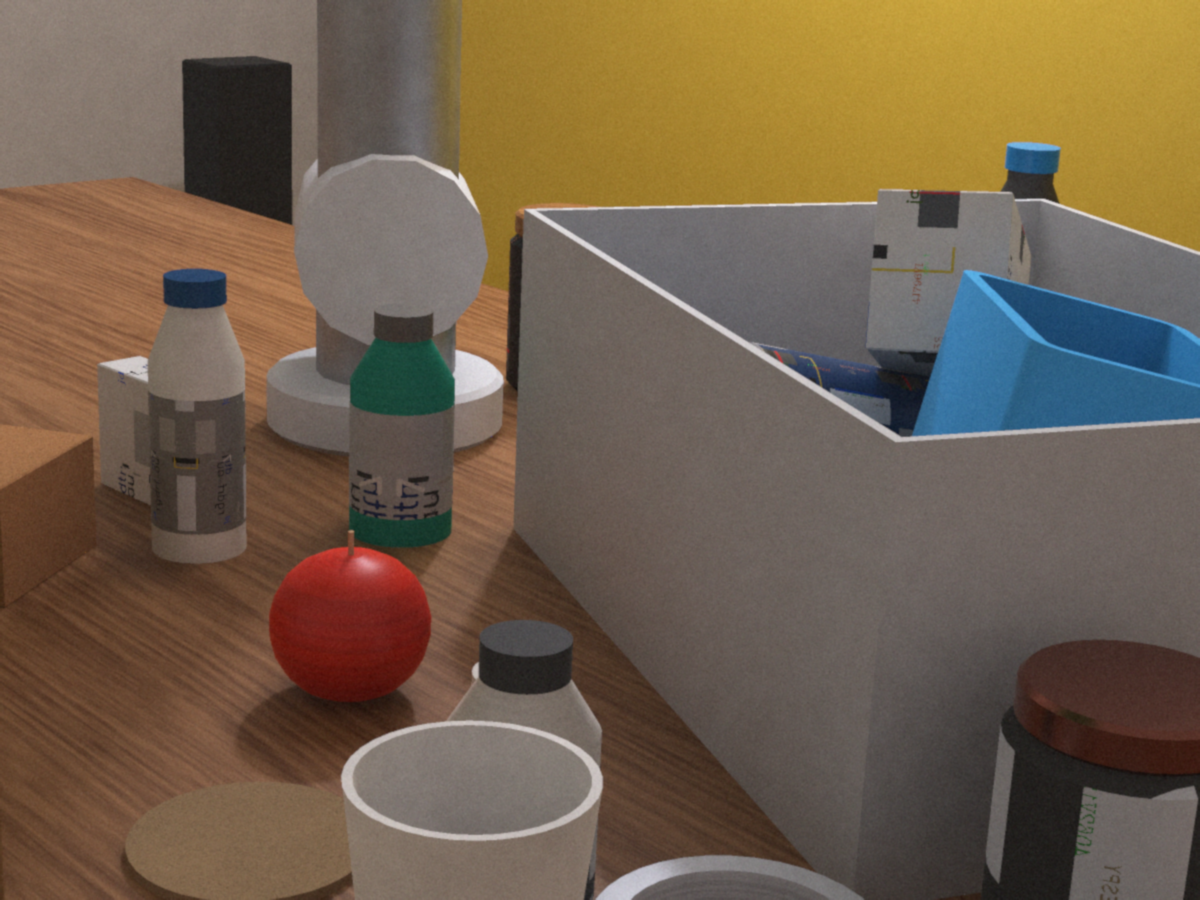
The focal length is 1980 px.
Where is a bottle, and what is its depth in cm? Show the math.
Position in the image: (197, 424)
Edge pixels: (194, 269), (198, 562)
Span in pixels = √((198 − 194)² + (562 − 269)²) = 293 px
True span ≈ 14.4 cm
Distance = focal length × true span ÷ span in pixels = 1980 × 14.4 ÷ 293 = 97.3 cm
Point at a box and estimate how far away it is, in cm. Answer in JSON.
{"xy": [934, 266], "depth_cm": 89.7}
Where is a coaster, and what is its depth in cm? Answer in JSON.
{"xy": [243, 844], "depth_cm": 70.0}
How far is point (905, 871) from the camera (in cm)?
68.5
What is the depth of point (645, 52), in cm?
179.0
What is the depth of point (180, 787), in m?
0.748
